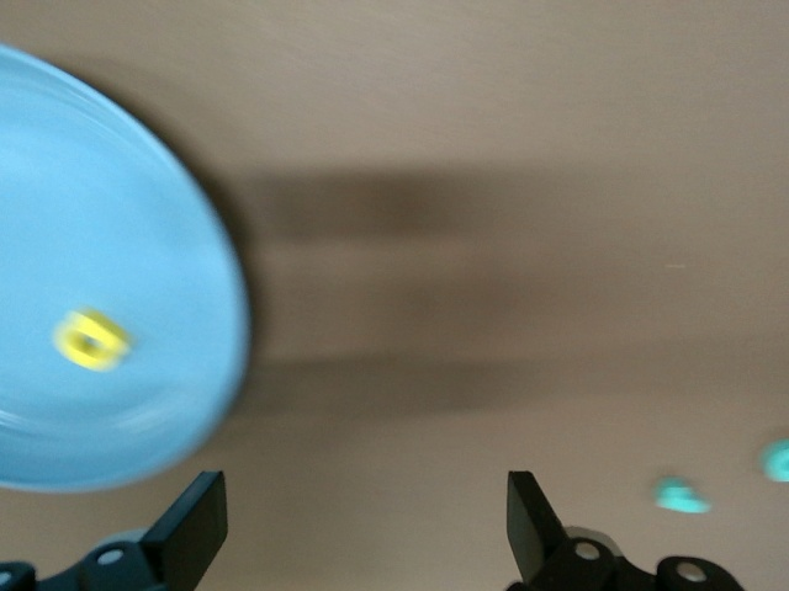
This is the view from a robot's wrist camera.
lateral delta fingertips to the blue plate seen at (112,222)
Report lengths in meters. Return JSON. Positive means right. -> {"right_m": -0.113}
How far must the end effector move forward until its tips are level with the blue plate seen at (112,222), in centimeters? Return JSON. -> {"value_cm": 4.8}
